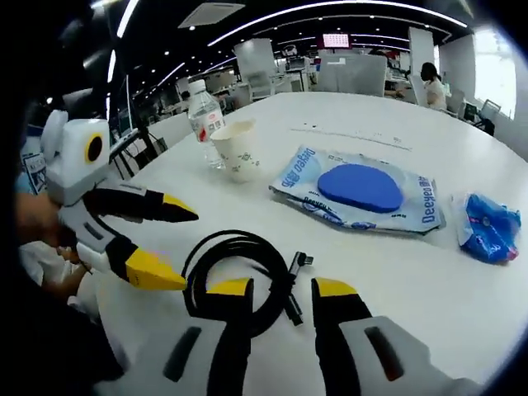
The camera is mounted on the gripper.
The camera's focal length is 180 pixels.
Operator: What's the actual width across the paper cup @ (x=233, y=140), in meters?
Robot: 0.06 m
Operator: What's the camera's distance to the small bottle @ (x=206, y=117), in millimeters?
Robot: 259 mm
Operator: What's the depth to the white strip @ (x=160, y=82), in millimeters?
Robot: 3419 mm
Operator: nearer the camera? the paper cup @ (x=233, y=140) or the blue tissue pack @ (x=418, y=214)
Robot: the blue tissue pack
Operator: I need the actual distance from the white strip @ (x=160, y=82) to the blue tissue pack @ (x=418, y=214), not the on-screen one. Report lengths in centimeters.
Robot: 614 cm
